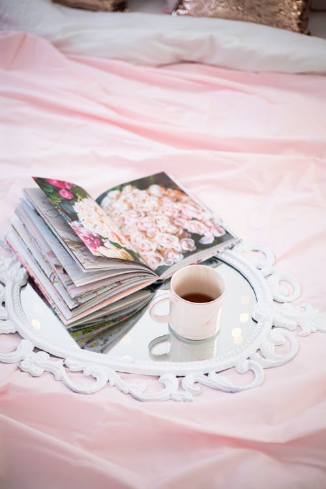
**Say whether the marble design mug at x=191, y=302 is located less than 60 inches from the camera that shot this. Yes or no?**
yes

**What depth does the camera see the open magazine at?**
approximately 44.0 inches

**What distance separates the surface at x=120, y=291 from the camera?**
approximately 43.7 inches

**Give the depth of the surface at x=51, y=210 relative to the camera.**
approximately 45.8 inches

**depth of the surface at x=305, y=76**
approximately 65.1 inches

